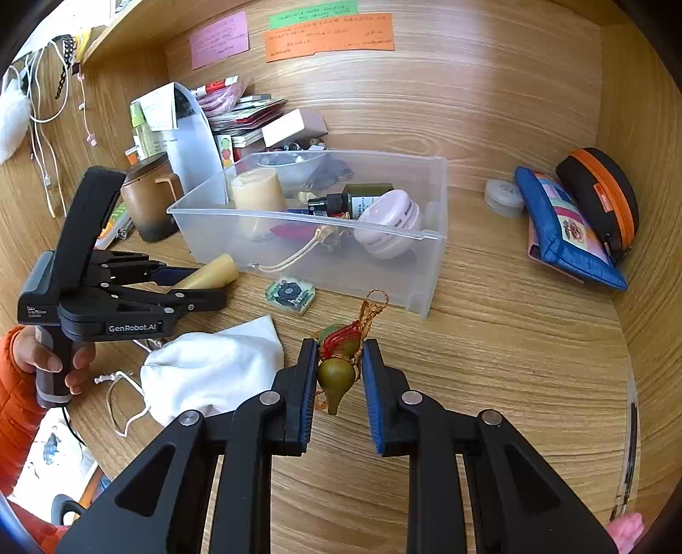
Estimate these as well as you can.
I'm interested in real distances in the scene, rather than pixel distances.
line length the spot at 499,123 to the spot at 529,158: 7 cm
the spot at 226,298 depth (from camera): 23 cm
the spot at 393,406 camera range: 7 cm
